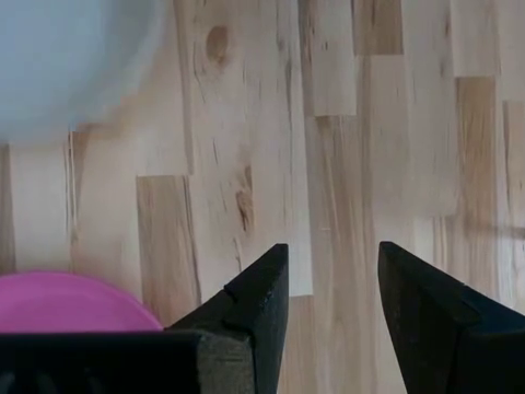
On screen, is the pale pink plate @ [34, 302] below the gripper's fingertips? Yes.
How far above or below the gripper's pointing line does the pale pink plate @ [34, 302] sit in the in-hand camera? The gripper-frame vertical offset from the gripper line to the pale pink plate comes out to 10.1 centimeters down.
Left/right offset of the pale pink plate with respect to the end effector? The left/right gap between the gripper fingers and the pale pink plate measures 20.1 centimeters left.
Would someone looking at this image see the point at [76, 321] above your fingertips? No.
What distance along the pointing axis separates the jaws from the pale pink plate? Counting only the direction the gripper points, the pale pink plate is ahead of the jaw tips by 11.1 centimeters.
